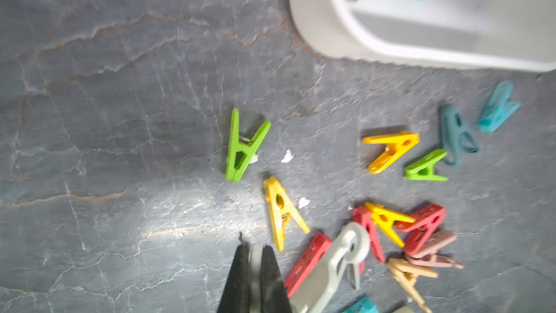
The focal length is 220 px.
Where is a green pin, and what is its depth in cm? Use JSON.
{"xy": [420, 171], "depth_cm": 22.2}
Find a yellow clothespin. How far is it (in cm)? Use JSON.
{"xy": [282, 208], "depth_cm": 17.3}
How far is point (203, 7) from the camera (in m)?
0.154
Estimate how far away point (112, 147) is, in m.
0.145
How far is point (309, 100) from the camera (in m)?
0.184
